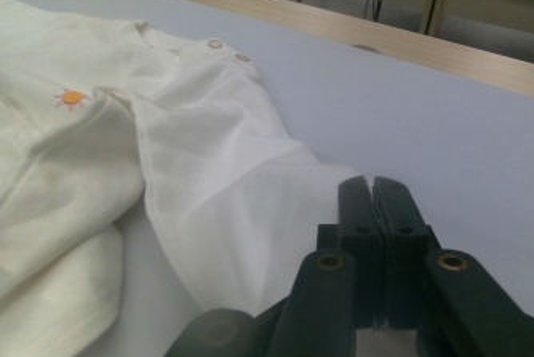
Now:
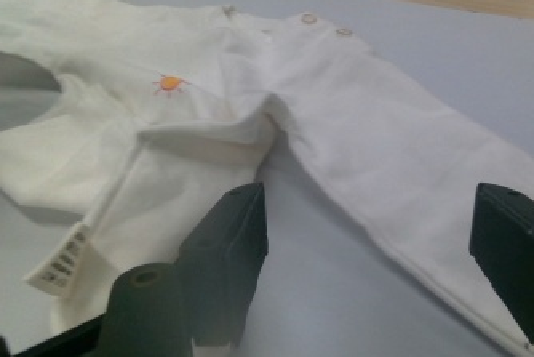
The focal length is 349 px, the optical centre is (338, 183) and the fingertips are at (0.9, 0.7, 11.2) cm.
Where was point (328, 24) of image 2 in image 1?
[231, 51]
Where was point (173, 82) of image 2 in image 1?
[75, 97]
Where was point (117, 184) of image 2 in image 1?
[5, 195]
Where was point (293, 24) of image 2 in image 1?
[199, 48]
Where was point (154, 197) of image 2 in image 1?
[41, 206]
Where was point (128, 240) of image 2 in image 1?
[14, 243]
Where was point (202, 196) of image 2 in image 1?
[88, 205]
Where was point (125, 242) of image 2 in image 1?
[11, 244]
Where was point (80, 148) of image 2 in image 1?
out of view
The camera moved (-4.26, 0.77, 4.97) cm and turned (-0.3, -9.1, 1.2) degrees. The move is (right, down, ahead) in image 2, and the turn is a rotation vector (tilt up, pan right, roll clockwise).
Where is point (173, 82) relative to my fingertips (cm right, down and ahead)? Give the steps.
In image 1: (75, 97)
Lens distortion: small
Without the rotation = (75, 97) rotated by (0.3, 9.1, -1.2) degrees = (151, 108)
Disparity in y = 108 - 82 = 26 px
Pixels from centre = 108 - 183 = -75 px
Depth = (focal length * move down - pixels from centre * move ahead) / disparity = (349 * 0.77 - (-75) * 4.97) / 26 = (268.73 - (-372.75)) / 26 = 641.48 / 26 = 24.7 cm
Right of the camera = (x - centre x) * depth / focal length = (173 - 338) * 24.7 / 349 = -11.7 cm
Down from the camera = (y - centre y) * depth / focal length = (82 - 183) * 24.7 / 349 = -7.1 cm
Offset = (right, down, depth) - fingertips = (-11.7, -7.1, 24.7) - (0.9, 0.7, 11.2) = (-12.6, -7.8, 13.5) cm
Is that point where the fingertips would close? no
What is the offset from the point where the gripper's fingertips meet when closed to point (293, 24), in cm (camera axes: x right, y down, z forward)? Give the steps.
In image 1: (199, 48)
Lens distortion: small
Without the rotation = (199, 48) rotated by (0.3, 9.1, -1.2) degrees = (257, 55)
Disparity in x = 257 - 293 = -36 px
Pixels from centre = 257 - 338 = -81 px
Depth = (focal length * move right - pixels from centre * move ahead) / disparity = (349 * (-4.26) - (-81) * 4.97) / (-36) = (-1486.74 - (-402.57)) / (-36) = -1084.17 / (-36) = 30.1 cm
Right of the camera = (x - centre x) * depth / focal length = (293 - 338) * 30.1 / 349 = -3.9 cm
Down from the camera = (y - centre y) * depth / focal length = (24 - 183) * 30.1 / 349 = -13.7 cm
Offset = (right, down, depth) - fingertips = (-3.9, -13.7, 30.1) - (0.9, 0.7, 11.2) = (-4.8, -14.4, 18.9) cm
Is that point where the fingertips would close? no
